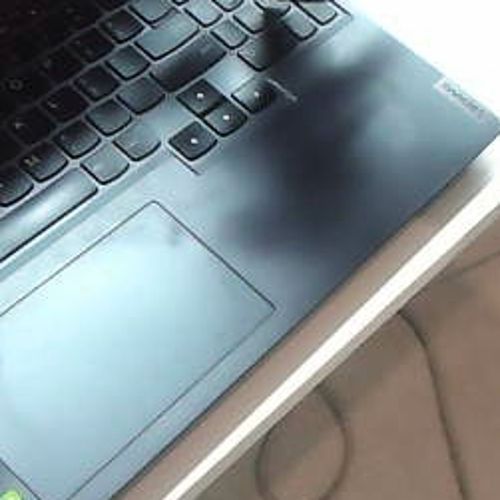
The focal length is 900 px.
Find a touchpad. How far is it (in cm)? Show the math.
Position in the image: (94, 345)
Edge pixels: (45, 285), (160, 412)
Apparent span = √((160 − 45)² + (412 − 285)²) = 171 px
Actual span ≈ 7.3 cm
Distance from the camera = focal length × actual span ÷ apparent span = 900 × 7.3 ÷ 171 = 38.4 cm
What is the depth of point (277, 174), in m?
0.419
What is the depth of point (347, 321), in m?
0.407
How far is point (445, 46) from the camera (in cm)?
50.2
